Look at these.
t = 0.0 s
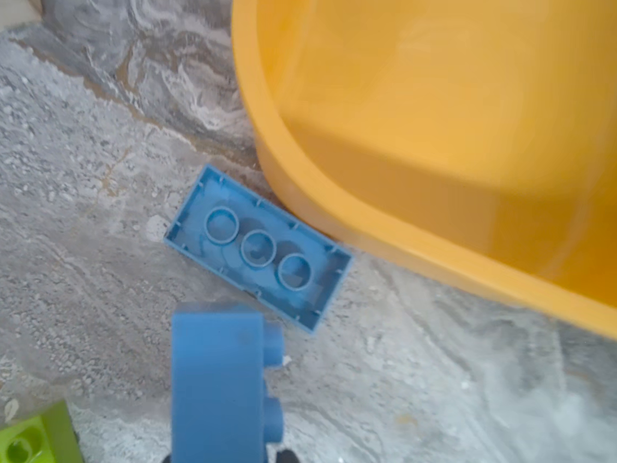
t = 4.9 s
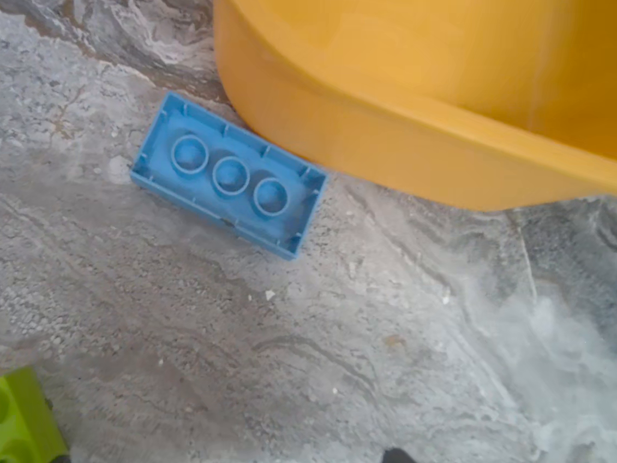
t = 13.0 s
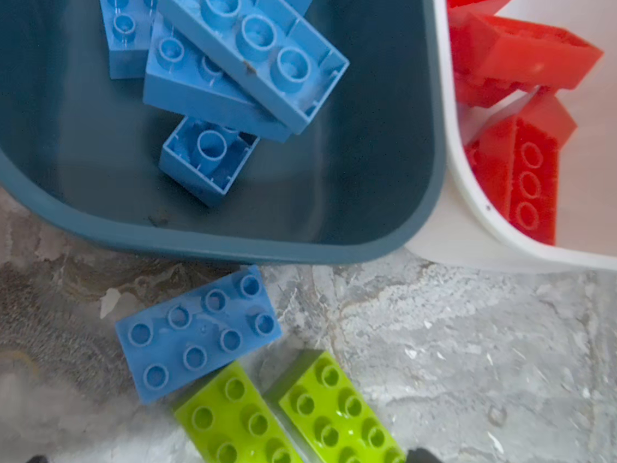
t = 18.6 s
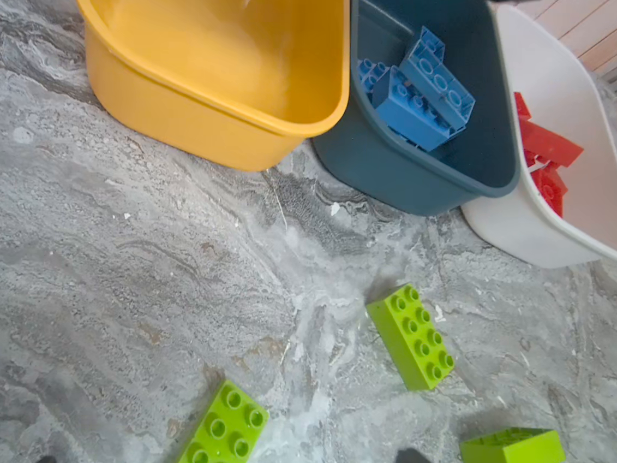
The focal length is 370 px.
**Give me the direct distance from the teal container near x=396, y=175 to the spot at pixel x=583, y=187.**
I get 0.279m.

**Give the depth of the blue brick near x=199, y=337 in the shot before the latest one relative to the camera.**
That's 0.140m.

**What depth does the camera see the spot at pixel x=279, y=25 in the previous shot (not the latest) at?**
Maybe 0.143m.

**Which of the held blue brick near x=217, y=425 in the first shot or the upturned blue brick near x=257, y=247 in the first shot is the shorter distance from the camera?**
It looks like the held blue brick is nearer.

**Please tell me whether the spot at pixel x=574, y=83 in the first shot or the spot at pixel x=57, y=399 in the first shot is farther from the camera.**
The spot at pixel x=574, y=83 in the first shot is farther.

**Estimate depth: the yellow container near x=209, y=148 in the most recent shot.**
Around 0.223m.

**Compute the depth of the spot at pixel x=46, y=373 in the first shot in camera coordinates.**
0.121m from the camera.

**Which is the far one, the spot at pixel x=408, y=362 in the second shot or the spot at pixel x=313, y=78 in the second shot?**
It would be the spot at pixel x=408, y=362 in the second shot.

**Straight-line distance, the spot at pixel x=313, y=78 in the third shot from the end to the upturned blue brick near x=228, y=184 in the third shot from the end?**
Best guess: 0.061m.

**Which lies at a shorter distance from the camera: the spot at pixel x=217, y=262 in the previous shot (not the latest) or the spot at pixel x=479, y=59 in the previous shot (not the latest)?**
The spot at pixel x=217, y=262 in the previous shot (not the latest) is nearer.

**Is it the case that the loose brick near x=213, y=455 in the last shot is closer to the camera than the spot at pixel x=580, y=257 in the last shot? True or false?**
True

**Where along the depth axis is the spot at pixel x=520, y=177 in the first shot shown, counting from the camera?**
That's 0.172m.

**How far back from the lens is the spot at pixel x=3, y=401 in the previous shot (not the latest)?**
I'd say 0.115m.

